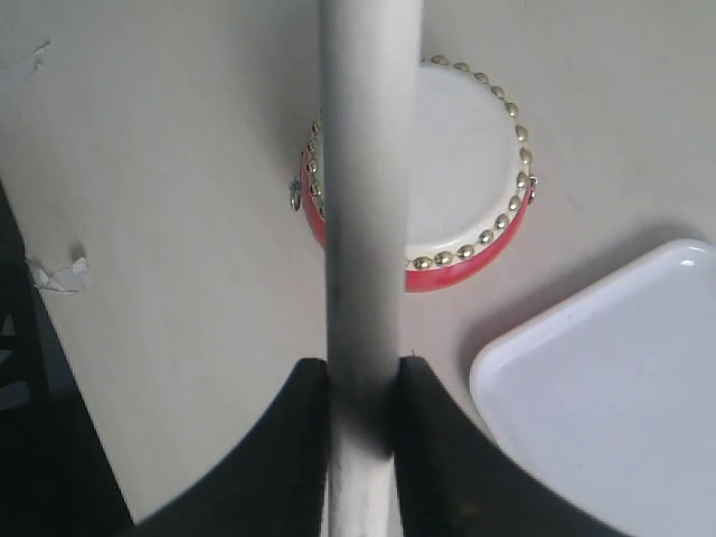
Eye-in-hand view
<question>Is it the case that pixel (404, 369) lies farther from the camera than pixel (63, 327)?</question>
<answer>No</answer>
<question>How far does pixel (608, 286) sit from pixel (338, 486) (cm)? Just the number.</question>
<answer>31.7</answer>
<question>From where this photo was taken, how far away is pixel (564, 172) (cm)? Just the number.</question>
<answer>39.9</answer>
